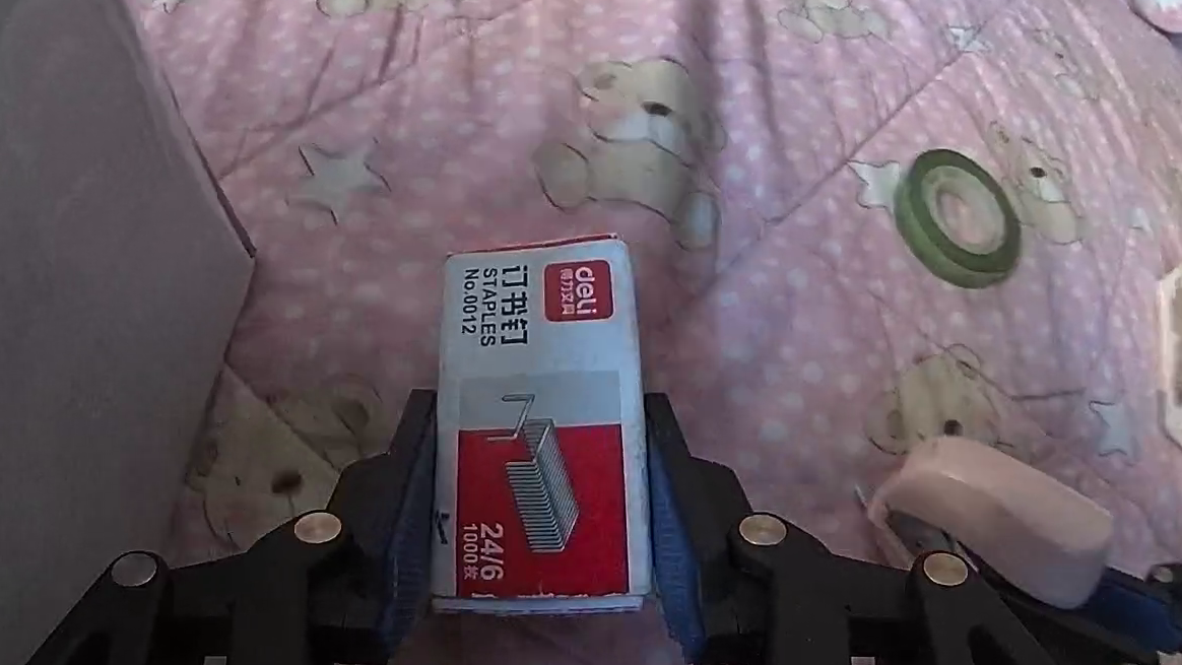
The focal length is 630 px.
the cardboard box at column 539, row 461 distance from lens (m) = 0.11
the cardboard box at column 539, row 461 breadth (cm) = 4
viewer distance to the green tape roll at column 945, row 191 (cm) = 17
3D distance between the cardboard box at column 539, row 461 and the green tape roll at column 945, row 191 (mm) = 159
